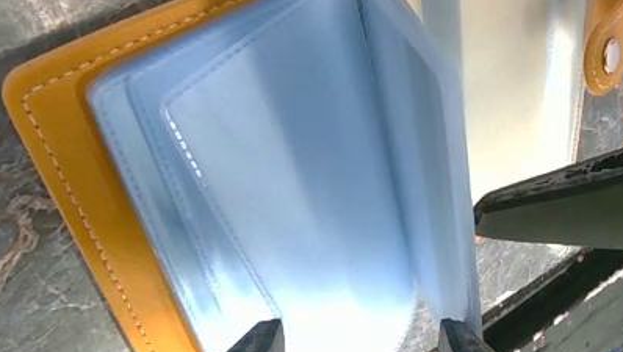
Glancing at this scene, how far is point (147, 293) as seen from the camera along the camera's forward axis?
0.505 feet

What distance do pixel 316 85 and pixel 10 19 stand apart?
0.06 meters

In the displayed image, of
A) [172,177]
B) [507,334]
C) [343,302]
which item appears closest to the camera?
[172,177]

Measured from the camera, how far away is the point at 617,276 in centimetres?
31.8

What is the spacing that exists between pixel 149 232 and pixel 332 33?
59mm

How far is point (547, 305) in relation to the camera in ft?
0.95

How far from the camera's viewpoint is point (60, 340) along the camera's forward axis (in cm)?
14.6

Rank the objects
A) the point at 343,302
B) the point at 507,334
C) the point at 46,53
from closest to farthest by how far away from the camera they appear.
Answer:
the point at 46,53 → the point at 343,302 → the point at 507,334

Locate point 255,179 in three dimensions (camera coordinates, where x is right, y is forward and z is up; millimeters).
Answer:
(-12, 158, -1)

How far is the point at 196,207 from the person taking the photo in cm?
15.3

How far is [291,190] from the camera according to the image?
163 mm

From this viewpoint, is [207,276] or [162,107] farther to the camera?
[207,276]

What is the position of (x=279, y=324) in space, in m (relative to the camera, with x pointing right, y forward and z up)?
(-0.006, 0.138, -0.031)

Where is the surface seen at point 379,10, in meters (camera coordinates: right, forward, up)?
(0.015, 0.148, 0.035)

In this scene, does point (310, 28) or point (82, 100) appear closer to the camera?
point (82, 100)

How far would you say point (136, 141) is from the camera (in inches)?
5.49

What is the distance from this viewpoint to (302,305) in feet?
0.58

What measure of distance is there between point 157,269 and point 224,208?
2.0 centimetres

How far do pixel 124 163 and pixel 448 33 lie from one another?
0.09 meters

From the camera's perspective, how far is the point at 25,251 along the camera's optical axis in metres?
0.14

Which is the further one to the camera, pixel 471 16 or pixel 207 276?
pixel 471 16

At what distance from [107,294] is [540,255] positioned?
0.18 meters
